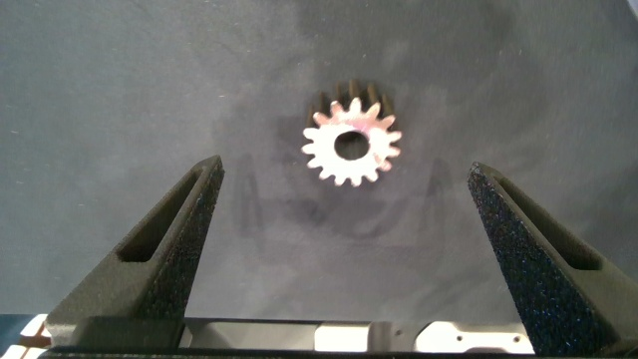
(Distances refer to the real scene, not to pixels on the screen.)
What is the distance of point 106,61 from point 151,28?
2.8 centimetres

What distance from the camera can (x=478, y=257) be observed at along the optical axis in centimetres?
20.8

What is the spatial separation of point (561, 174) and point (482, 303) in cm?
11.5

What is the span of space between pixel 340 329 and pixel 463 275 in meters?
0.162

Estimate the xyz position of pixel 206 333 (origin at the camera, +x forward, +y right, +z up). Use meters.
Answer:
(0.328, -0.114, -0.158)

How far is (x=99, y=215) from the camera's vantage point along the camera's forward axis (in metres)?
0.198

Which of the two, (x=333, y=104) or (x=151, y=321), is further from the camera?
(x=333, y=104)

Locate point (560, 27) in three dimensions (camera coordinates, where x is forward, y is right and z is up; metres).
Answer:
(0.130, 0.098, 0.062)

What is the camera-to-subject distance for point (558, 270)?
0.075m

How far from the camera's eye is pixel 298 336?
331 mm

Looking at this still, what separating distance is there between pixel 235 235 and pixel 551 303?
0.167m

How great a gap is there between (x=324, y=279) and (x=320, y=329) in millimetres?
134

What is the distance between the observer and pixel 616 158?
16.4cm

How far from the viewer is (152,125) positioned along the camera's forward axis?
0.160 metres

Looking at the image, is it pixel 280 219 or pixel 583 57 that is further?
pixel 280 219

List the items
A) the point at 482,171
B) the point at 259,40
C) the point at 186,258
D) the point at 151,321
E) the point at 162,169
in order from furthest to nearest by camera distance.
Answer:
the point at 162,169 → the point at 259,40 → the point at 482,171 → the point at 186,258 → the point at 151,321

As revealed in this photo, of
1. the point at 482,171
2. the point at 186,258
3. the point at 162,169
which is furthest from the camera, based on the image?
the point at 162,169

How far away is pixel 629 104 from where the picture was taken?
0.485 ft

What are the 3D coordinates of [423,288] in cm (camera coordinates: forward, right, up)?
(22.8, 7.4, -7.8)

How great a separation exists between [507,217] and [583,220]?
135 mm

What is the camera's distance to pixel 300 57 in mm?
140

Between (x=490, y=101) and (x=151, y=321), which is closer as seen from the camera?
(x=151, y=321)

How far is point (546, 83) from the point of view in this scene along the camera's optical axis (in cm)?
14.3
